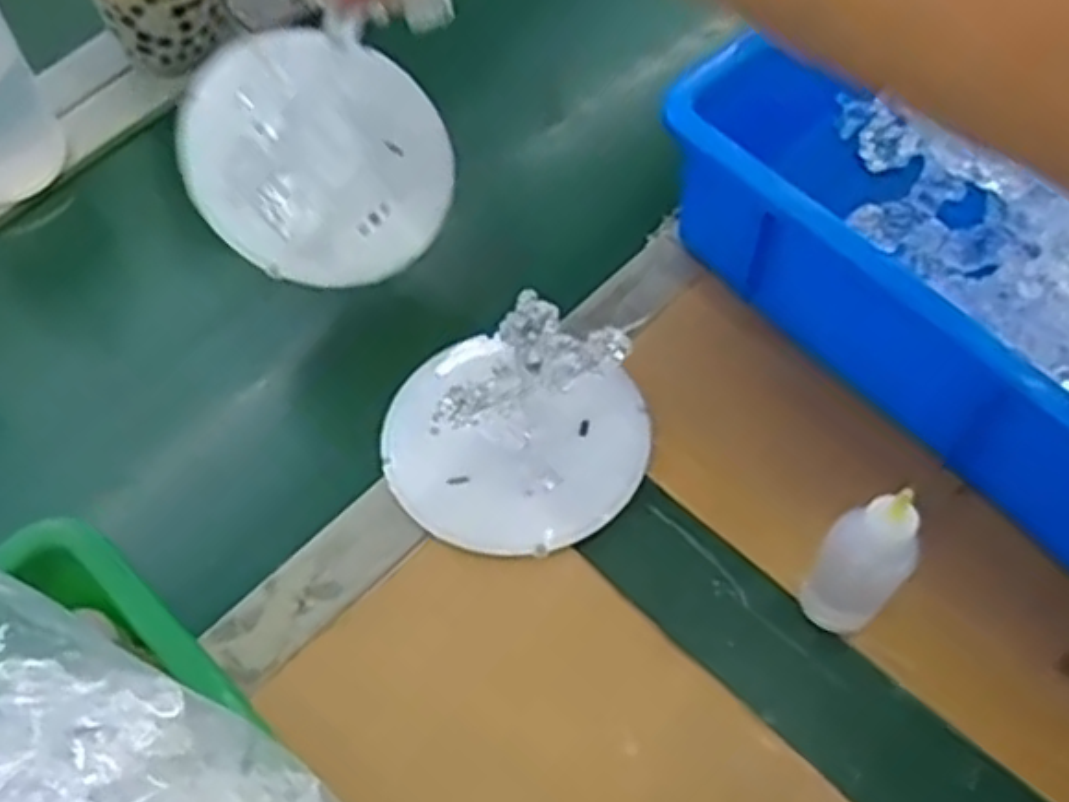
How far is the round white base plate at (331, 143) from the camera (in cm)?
50.1
